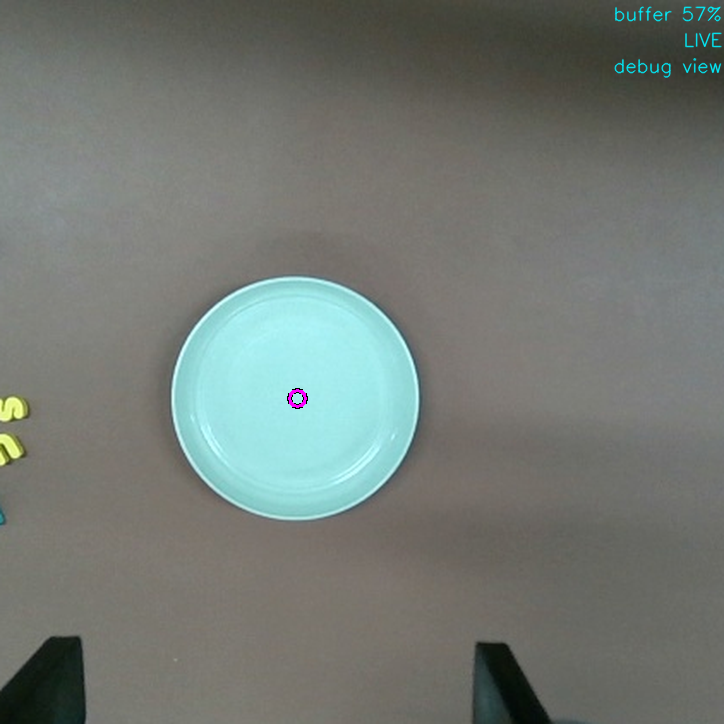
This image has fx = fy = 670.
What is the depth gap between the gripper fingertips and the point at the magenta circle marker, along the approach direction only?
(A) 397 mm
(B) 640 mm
A
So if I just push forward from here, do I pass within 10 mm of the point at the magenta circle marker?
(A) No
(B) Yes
A
